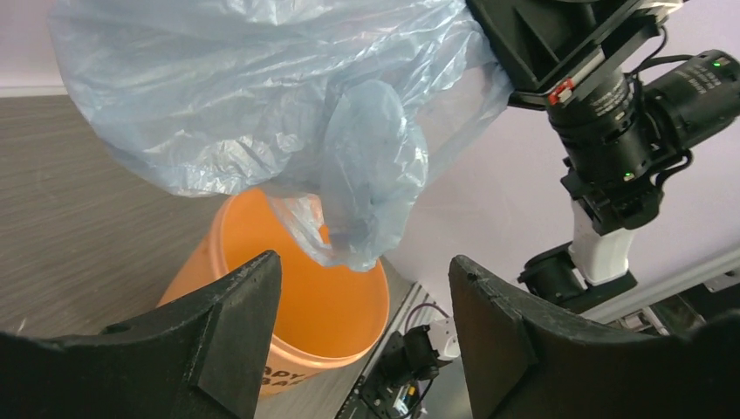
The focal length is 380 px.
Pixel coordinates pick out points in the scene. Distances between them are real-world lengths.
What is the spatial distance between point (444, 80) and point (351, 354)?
0.318 metres

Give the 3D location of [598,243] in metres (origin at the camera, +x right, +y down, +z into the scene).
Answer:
(0.269, 0.037, 0.440)

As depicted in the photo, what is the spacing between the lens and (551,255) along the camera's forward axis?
0.580 metres

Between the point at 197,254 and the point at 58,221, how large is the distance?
0.258 metres

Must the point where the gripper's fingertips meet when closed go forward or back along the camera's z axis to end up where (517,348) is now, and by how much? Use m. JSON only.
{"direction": "back", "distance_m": 0.070}

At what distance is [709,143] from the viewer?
27.03 inches

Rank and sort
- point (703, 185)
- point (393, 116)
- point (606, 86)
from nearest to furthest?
point (393, 116)
point (606, 86)
point (703, 185)

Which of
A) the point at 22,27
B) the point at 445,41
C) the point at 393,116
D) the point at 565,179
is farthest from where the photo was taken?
the point at 22,27

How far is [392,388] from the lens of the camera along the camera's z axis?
730 mm

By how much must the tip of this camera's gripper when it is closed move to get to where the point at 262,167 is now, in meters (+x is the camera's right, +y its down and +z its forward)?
(-0.049, -0.039, 0.032)

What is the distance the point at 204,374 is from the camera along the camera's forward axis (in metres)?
0.080

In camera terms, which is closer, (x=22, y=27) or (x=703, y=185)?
(x=22, y=27)

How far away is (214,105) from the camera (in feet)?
0.545

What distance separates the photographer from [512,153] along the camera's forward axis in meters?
0.832

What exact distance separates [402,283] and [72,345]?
3.182 feet

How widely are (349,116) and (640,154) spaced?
0.839 feet

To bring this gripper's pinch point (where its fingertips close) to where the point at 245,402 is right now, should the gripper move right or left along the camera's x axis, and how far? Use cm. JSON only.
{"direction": "left", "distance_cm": 3.3}

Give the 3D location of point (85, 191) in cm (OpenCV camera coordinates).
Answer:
(-42.4, -3.0, 55.6)

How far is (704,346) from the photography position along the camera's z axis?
4.0 cm

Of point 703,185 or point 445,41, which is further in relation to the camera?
point 703,185

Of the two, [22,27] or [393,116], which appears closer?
[393,116]

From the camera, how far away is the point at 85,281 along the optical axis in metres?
0.488

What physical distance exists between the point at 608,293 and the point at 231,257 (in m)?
0.545

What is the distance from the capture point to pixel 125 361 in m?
0.054

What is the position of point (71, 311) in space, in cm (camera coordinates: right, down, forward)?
(-36.7, 12.2, 45.9)

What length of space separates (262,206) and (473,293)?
1.396ft

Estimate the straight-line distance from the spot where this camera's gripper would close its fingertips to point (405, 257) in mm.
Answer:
887
